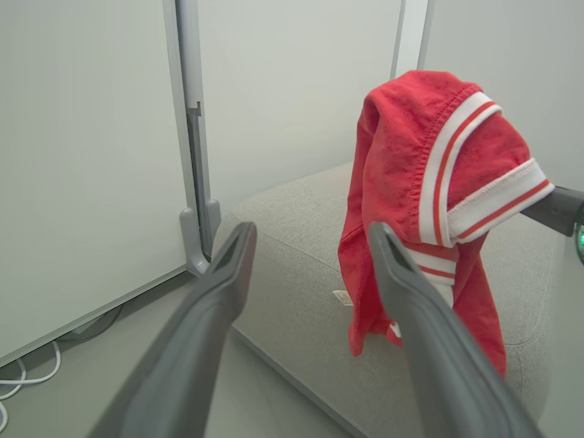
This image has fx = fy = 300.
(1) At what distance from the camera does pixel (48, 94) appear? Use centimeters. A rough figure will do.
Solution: 52 cm
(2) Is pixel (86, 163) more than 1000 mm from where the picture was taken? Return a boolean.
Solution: false
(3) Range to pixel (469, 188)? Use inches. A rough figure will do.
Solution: 6 in
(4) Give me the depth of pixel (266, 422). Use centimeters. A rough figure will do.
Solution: 55 cm
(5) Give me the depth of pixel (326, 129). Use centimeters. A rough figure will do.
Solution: 113 cm
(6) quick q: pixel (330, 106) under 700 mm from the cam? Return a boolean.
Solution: false
